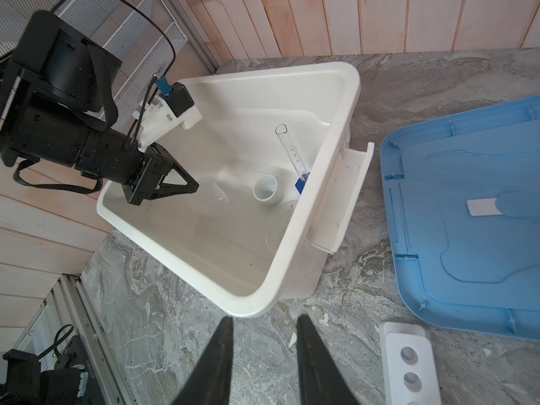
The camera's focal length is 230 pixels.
Depth estimate for the spot at (494, 195), please.
26.6 cm
Depth estimate for the spot at (211, 61), please.
71.5 cm
Depth estimate for the spot at (467, 164), please.
29.1 cm
Depth estimate for the spot at (506, 24), please.
31.4 cm
Depth estimate for the spot at (509, 311), please.
22.5 cm
